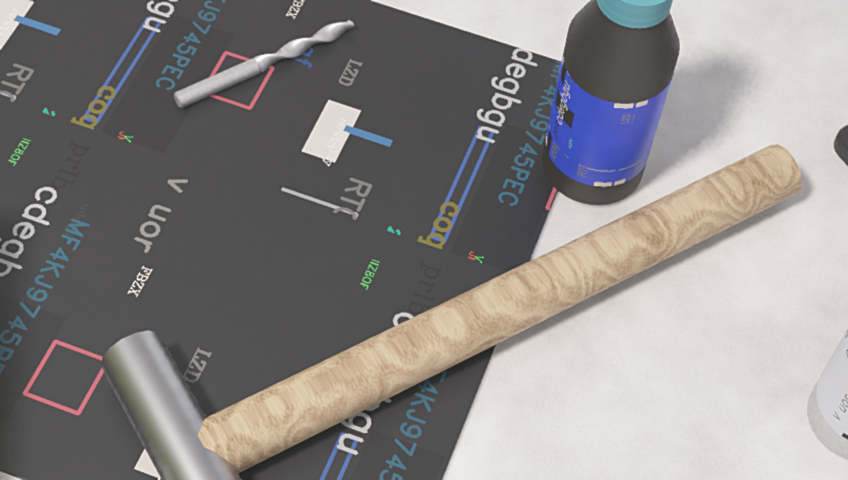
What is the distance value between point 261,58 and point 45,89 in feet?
0.331

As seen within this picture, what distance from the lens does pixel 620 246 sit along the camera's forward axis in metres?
0.646

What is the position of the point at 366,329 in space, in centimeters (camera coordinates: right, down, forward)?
(-2.4, 3.8, 64.6)

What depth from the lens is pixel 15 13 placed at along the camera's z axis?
0.730 meters

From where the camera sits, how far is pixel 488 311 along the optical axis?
24.60 inches

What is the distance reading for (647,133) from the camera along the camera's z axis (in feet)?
2.139

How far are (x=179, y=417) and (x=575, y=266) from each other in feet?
0.576

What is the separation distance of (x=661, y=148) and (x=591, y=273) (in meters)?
0.099

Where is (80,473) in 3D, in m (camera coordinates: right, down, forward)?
(-0.136, 0.092, 0.603)

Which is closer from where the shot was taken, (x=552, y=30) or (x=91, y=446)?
(x=91, y=446)

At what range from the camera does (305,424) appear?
598 mm

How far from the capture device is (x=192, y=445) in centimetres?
58.3

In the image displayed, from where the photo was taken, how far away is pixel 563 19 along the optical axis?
2.463ft

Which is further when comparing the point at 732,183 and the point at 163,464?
the point at 732,183

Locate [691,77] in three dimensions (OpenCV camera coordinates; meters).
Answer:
(0.129, -0.078, 0.735)

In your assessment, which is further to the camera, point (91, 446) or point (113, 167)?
point (113, 167)

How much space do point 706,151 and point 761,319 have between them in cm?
9.1

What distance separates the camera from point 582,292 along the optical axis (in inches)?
25.27

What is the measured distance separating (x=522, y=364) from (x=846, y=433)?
0.134 m

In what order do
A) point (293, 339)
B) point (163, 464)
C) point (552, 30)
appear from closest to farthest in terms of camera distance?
point (163, 464)
point (293, 339)
point (552, 30)

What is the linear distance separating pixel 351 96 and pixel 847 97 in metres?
0.239

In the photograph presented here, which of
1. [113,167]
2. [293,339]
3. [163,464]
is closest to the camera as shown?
[163,464]

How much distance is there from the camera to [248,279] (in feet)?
2.152
